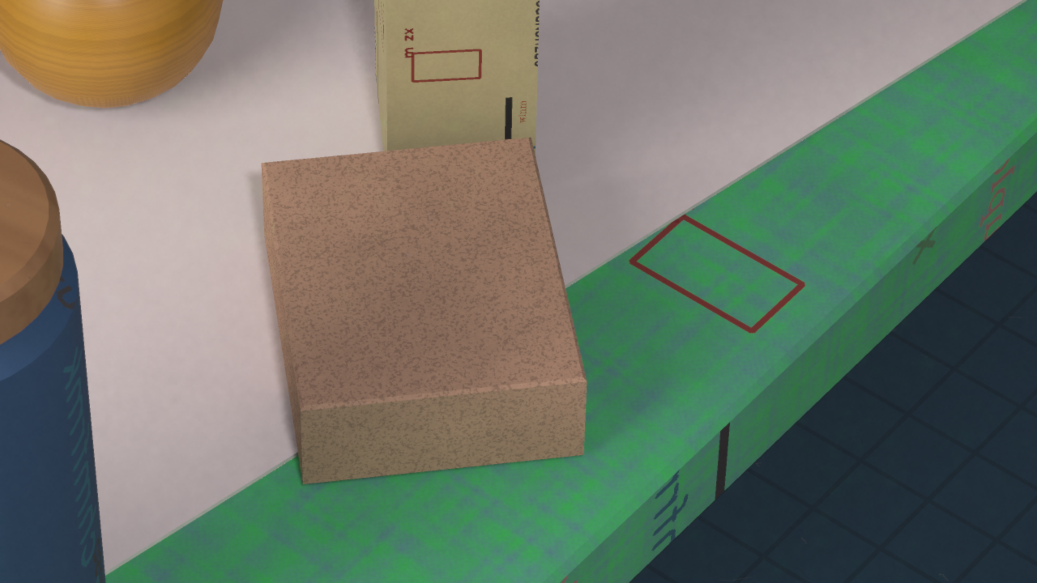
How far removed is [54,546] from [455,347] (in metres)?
0.133

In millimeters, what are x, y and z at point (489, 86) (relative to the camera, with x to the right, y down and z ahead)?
(-7, -50, 958)

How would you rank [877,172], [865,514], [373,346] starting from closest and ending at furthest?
1. [373,346]
2. [877,172]
3. [865,514]

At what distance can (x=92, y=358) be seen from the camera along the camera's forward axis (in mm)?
942

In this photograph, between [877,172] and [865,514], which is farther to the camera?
[865,514]

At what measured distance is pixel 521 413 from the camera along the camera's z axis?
0.908 metres

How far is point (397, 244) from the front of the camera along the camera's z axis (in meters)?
0.932

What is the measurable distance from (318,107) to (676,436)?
0.141 metres

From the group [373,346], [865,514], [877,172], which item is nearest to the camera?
[373,346]

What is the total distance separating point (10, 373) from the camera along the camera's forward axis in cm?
76.7

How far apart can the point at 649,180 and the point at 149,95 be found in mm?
127

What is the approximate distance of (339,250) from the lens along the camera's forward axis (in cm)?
93.1

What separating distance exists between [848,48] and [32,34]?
21.2 centimetres

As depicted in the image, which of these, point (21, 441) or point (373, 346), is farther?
point (373, 346)

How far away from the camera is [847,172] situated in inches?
39.07

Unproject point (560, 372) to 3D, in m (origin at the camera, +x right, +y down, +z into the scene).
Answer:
(0.010, 0.018, 0.904)

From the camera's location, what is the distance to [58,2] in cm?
96.4

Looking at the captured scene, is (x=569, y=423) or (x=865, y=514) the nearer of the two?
(x=569, y=423)

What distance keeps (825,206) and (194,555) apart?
190 mm

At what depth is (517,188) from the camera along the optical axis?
3.105 ft

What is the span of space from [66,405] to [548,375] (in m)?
0.149

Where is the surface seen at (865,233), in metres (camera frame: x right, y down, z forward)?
(0.086, -0.014, 0.977)

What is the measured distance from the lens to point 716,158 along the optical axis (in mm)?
993
